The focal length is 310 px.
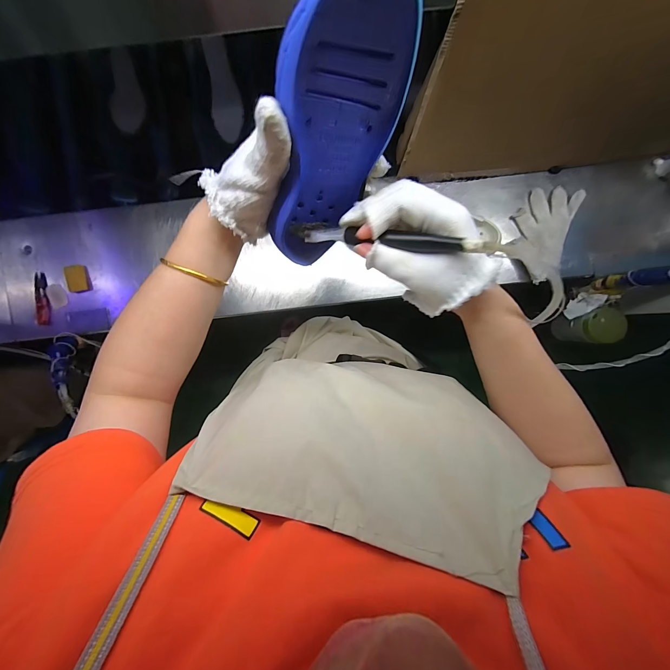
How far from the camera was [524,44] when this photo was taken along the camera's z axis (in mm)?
638

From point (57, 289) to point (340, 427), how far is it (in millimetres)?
696

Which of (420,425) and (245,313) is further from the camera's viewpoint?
(245,313)

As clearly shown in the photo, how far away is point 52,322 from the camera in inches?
24.58

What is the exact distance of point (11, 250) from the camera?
0.608 meters

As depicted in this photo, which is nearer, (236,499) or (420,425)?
(236,499)

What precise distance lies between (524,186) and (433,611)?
0.718 metres

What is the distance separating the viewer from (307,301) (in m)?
0.622

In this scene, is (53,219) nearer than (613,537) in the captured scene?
No

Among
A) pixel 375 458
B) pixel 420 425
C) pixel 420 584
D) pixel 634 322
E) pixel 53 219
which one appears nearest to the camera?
pixel 420 584

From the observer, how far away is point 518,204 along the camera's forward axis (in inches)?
24.28

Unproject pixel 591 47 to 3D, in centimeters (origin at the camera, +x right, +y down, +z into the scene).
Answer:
(46.6, -52.1, 56.1)

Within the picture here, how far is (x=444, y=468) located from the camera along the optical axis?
0.654 ft

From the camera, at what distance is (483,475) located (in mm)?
197

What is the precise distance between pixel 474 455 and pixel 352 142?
24.2cm

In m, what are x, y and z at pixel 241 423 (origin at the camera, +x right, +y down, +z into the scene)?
(-0.066, 0.063, 0.218)

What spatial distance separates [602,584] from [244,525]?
0.671 feet

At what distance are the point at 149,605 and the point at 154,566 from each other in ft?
0.052

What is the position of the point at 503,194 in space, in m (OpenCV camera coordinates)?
(0.337, -0.283, 0.620)

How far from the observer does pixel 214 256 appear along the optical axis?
0.280 m

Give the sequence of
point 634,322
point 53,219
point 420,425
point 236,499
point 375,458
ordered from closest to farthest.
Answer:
point 236,499 < point 375,458 < point 420,425 < point 53,219 < point 634,322

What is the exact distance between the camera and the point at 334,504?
0.577 feet

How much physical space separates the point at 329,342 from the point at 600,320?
0.623 m
